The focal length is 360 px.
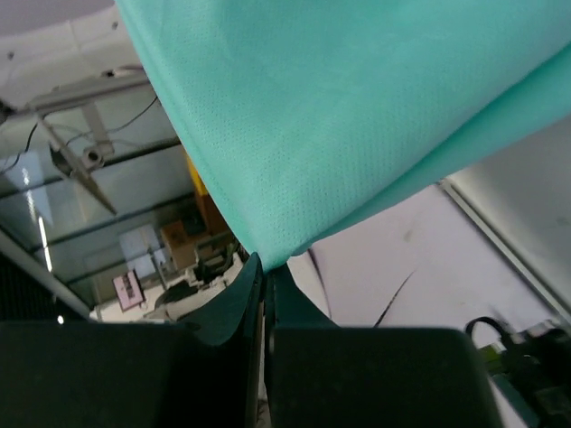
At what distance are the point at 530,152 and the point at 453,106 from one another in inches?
5.08

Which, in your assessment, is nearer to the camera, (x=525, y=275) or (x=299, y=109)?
(x=299, y=109)

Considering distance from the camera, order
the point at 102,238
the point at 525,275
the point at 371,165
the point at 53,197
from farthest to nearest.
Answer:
the point at 102,238
the point at 53,197
the point at 525,275
the point at 371,165

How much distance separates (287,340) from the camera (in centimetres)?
3.3

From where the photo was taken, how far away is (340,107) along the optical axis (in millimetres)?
138

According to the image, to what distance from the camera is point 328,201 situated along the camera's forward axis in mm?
125

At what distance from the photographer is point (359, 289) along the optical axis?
51.4 centimetres

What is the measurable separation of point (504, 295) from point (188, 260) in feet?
14.787

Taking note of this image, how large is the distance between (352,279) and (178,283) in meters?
2.691

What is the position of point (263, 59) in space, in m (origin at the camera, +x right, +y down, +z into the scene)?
(-0.009, -0.065, 0.149)

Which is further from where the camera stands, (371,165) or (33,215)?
(33,215)

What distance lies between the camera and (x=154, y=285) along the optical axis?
3.247 metres

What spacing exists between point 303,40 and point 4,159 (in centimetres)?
448.2

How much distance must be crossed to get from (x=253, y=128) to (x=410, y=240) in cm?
27.0

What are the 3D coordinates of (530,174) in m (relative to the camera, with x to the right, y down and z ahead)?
(0.158, -0.025, 0.226)

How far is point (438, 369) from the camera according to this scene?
0.101ft

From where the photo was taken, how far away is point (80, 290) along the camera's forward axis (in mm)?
5106

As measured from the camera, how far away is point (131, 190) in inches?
175.74

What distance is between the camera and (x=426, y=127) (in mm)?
127

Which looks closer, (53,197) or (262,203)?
(262,203)

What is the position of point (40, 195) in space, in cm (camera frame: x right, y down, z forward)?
(-279.1, -21.1, 397.9)

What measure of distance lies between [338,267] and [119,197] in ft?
14.670

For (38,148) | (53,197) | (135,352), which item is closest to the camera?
(135,352)
